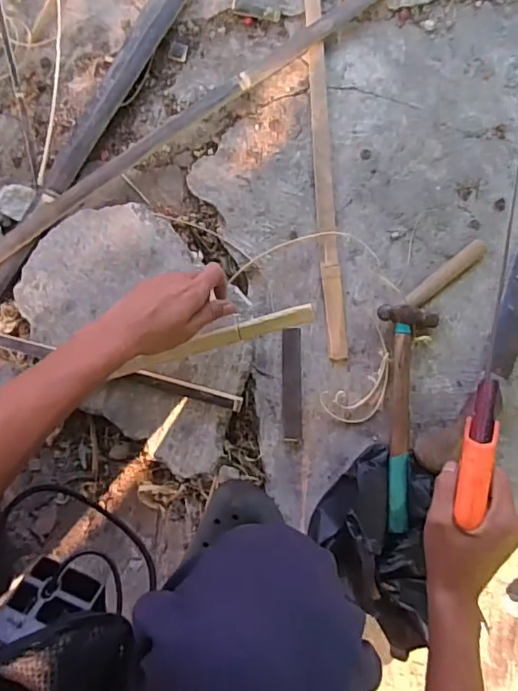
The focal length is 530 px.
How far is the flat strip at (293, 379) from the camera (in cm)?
70.0
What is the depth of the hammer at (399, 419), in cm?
68.0
